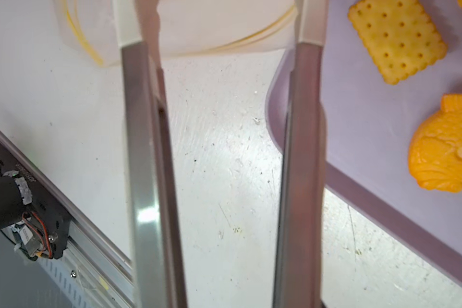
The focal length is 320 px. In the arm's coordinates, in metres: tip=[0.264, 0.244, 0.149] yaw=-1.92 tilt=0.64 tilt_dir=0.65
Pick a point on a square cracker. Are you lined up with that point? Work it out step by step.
Square cracker: pixel (397, 28)
Where the gripper would land, going straight down: (347, 175)
Error right in the image ≈ 0.024 m
Error up in the image ≈ 0.085 m
Image right, in the arm's axes = (cos(yaw), sin(yaw)) = (cos(-1.92), sin(-1.92)) = (-0.342, -0.940)
Image up, in the arm's axes = (-sin(yaw), cos(yaw)) = (0.940, -0.342)
Move = error right × image right + error up × image up = 0.024 × (-0.342, -0.940) + 0.085 × (0.940, -0.342) = (0.072, -0.052) m
Goal = tip + move = (0.264, 0.244) + (0.072, -0.052) = (0.336, 0.192) m
Length of the move = √(0.072² + (-0.052)²) = 0.089 m
Lined up (within 0.02 m)? 0.089 ≥ 0.02, so no
